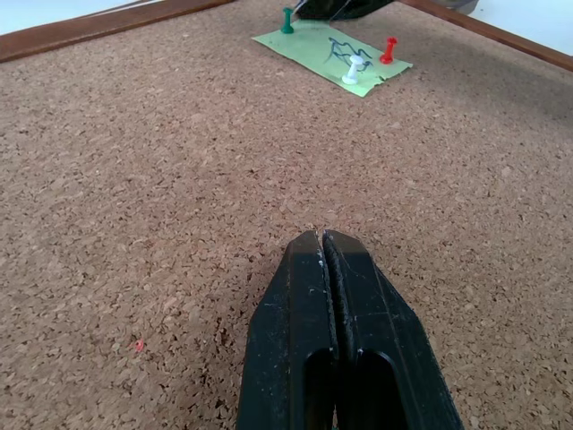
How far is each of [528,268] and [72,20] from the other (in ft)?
0.751

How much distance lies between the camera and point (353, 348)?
60 millimetres

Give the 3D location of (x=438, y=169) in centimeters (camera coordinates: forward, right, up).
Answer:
(14.4, 6.2, 1.8)

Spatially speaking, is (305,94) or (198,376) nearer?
(198,376)

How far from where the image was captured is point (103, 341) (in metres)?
0.086

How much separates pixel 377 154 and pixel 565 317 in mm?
83

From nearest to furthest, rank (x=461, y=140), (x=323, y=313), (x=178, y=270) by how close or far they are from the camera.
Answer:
1. (x=323, y=313)
2. (x=178, y=270)
3. (x=461, y=140)

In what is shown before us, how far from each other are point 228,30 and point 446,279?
17.4 cm

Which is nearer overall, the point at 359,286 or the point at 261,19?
the point at 359,286

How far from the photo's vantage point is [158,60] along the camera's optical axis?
16.9 cm

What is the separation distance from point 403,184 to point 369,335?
0.284 ft

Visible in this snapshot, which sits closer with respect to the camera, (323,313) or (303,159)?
(323,313)

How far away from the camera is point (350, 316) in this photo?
6.5cm

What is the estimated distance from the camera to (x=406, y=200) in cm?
13.1

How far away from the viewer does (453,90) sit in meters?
0.188

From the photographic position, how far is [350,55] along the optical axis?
19.7cm

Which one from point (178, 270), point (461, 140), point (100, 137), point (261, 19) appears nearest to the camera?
point (178, 270)

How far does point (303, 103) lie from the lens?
162mm

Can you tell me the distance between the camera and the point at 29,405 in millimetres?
76

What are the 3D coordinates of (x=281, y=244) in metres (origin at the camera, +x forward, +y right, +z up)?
(0.111, -0.001, -0.009)

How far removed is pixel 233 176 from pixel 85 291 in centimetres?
5.9

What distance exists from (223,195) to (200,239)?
1.9 cm

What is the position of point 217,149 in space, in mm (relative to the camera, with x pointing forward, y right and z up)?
(135, -26, 25)
